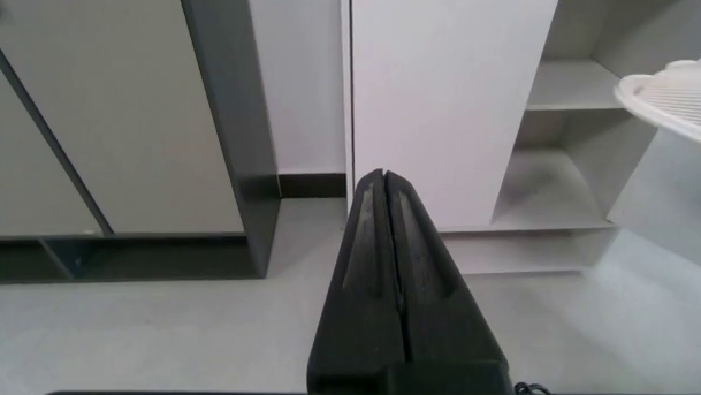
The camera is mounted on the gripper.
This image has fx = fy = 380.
what depth is the floor at (159, 332) at
A rough figure will do.
It's 0.61 meters away.
The surface at (621, 51) is how far from the camera? A rough figure will do.
It's about 0.57 meters away.
0.6 meters: is the surface at (472, 17) farther than that from the camera? Write 1 for yes and 0 for no.
0
Camera-wise, the surface at (185, 157) or the surface at (627, 296), which is closer?
The surface at (185, 157) is the nearer one.
Say the depth of the surface at (505, 108). A rough figure will do.
Approximately 0.47 meters.
Say the depth of the surface at (266, 382). A rough figure will do.
Somewhere near 0.56 meters.
I'm wondering how far the floor at (159, 332) is from the surface at (472, 17). A rough figure will do.
About 0.64 meters apart.
depth from camera for the surface at (638, 169)
A rough figure will do.
0.54 meters from the camera.
